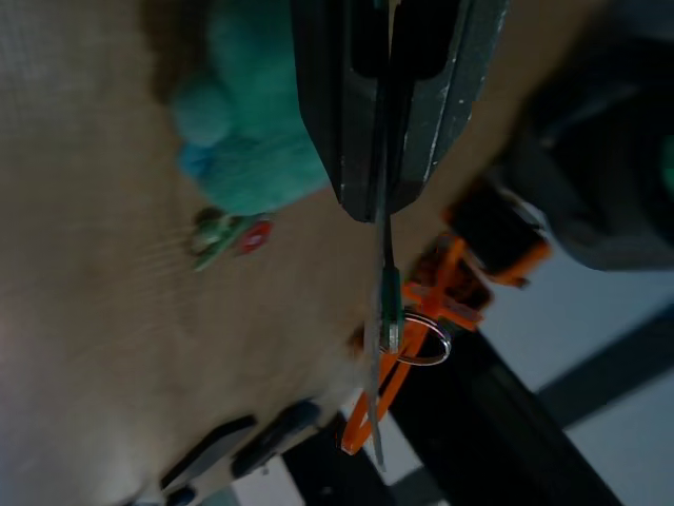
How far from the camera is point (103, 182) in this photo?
0.552ft

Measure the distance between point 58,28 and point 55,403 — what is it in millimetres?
273

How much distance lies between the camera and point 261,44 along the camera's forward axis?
0.121 m

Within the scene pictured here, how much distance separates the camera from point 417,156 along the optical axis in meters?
0.080

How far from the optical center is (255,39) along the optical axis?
119 mm

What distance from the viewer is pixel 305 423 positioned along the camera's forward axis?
0.741 m

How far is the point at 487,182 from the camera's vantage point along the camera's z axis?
394 millimetres

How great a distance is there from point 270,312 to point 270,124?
0.838 ft

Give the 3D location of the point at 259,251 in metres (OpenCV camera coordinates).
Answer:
(-0.051, -0.006, 0.282)

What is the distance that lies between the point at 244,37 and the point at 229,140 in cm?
3.5

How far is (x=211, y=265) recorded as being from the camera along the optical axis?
26.3 centimetres

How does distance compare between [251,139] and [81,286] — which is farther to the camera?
[81,286]

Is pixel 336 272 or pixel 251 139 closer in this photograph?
pixel 251 139

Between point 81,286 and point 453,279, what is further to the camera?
point 453,279

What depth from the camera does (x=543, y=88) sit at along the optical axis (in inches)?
12.34

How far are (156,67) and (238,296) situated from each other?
0.655 ft

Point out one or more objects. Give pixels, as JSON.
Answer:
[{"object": "orange ring", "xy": [447, 343]}]

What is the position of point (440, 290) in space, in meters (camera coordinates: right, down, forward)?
(0.116, 0.033, 0.463)
